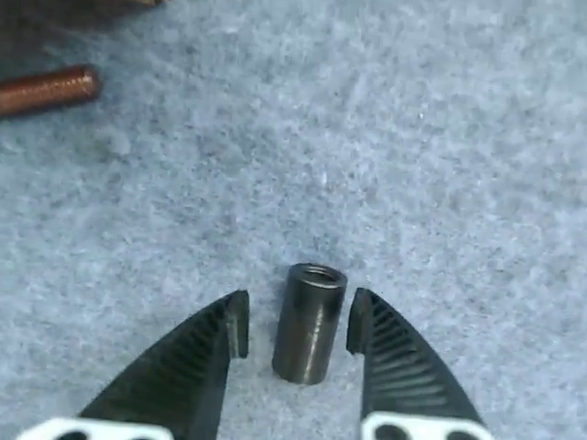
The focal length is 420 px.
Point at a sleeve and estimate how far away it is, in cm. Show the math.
Location: (309, 323)
Edge pixels: (295, 382), (320, 264)
Apparent size = sqrt((320 - 295)^2 + (382 - 264)^2) = 121 px
Physical size ≈ 3.6 cm
Distance from the camera = focal length * physical size / apparent size = 420 * 3.6 / 121 = 12.5 cm
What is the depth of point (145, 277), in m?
0.13
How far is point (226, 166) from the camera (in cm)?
12.6
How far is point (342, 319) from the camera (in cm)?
14.1
